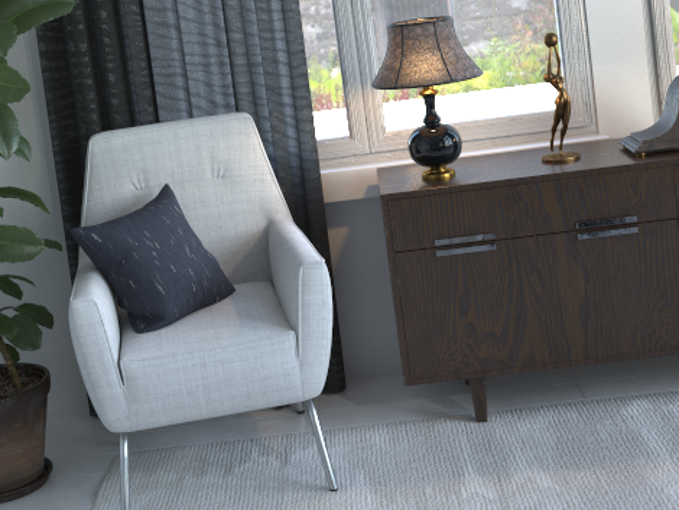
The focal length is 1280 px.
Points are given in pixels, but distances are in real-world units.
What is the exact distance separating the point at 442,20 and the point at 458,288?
65cm

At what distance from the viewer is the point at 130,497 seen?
10.1ft

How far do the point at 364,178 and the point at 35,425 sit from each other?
1.08 meters

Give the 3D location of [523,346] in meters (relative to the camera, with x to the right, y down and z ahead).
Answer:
(0.45, 0.22, 3.19)

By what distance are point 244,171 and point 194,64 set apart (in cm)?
33

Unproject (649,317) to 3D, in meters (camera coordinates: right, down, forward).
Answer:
(0.75, 0.15, 3.17)

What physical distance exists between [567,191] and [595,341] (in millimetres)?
379

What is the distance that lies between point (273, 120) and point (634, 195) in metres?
0.96

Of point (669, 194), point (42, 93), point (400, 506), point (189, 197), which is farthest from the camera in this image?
point (42, 93)

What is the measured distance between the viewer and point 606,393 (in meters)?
3.37

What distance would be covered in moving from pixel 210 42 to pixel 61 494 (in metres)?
1.19

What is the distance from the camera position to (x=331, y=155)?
3.57 meters

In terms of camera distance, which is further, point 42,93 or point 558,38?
point 42,93

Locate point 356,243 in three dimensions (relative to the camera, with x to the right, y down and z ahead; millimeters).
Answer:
(46, -35, 3635)

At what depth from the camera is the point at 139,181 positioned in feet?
10.7

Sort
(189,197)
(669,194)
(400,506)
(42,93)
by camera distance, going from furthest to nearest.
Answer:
1. (42,93)
2. (189,197)
3. (669,194)
4. (400,506)

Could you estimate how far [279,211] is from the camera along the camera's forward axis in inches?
132

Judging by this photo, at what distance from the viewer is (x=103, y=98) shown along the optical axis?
3.42m

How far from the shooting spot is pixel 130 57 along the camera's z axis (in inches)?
133

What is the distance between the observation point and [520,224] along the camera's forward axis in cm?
311

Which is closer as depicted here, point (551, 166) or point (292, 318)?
point (292, 318)

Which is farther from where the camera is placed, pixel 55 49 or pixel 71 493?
pixel 55 49

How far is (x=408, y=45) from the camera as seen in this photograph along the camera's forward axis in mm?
3077
